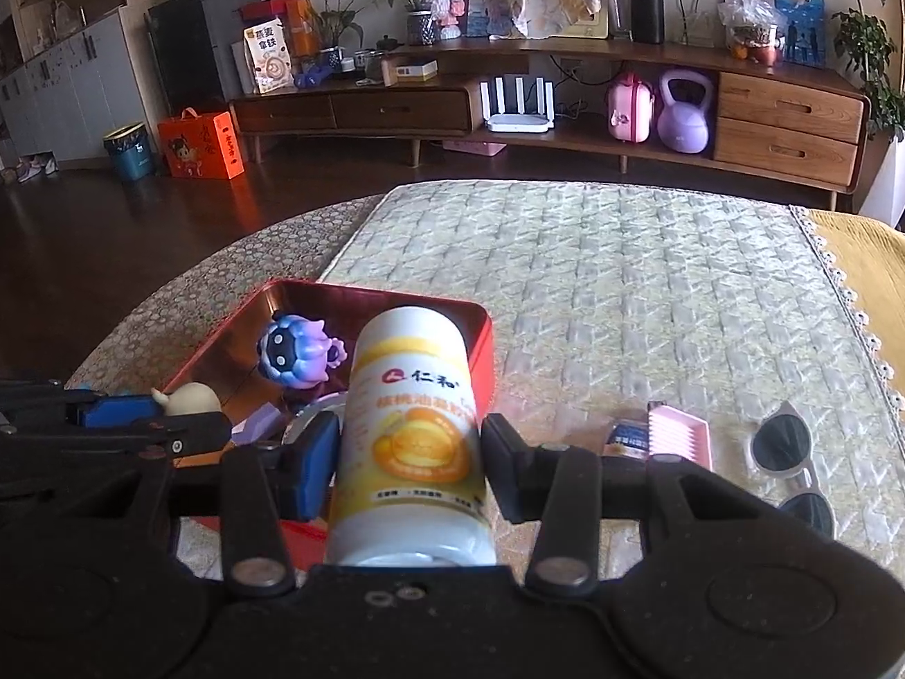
Q1. Turning the picture a quarter turn counterclockwise, is the small packet @ (626, 437) then below or above the blue-purple round toy?
A1. Above.

Q2. If an object sitting exactly at the photo's centre swapped places with the small packet @ (626, 437), which way would the small packet @ (626, 437) move, left or right?
A2. Left.

Q3. The blue-purple round toy would end up on which side, right or left, if the picture were turned through 360°?
A3. Left.

